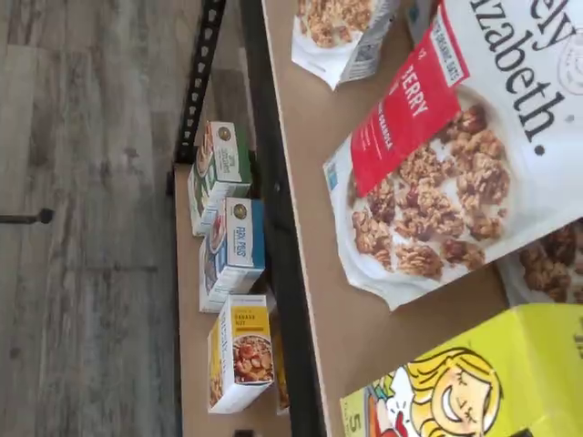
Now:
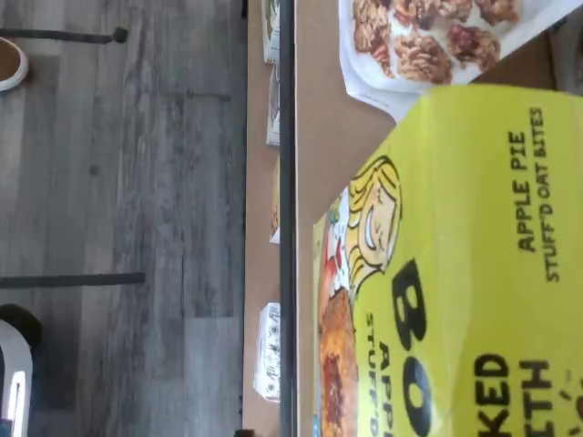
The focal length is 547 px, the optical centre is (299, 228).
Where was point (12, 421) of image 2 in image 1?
out of view
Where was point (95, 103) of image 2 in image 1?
[17, 283]
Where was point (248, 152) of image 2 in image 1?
[180, 321]
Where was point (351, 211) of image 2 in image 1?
[415, 389]
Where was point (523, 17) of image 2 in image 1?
[504, 236]
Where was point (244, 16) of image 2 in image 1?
[170, 195]
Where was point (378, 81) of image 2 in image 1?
[379, 274]
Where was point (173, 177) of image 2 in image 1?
[100, 352]
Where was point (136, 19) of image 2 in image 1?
[62, 200]
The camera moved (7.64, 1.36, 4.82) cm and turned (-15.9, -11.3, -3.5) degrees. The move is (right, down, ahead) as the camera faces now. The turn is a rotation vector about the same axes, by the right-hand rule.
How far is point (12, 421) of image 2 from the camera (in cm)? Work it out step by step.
In image 1: out of view, so can't triangulate
Depth ≈ 58.1 cm
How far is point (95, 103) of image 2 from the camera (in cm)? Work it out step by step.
In image 1: (17, 283)
Lens distortion: small
Without the rotation = (17, 283) rotated by (15.9, 11.3, 3.5) degrees = (142, 118)
Shift in x = 142 - 95 = 47 px
Pixels from centre = 142 - 299 = -157 px
Depth = (focal length · move right - pixels from centre · move ahead) / shift = (547 · 7.64 - (-157) · 4.82) / 47 = (4179.08 - (-756.74)) / 47 = 4935.82 / 47 = 105.0 cm
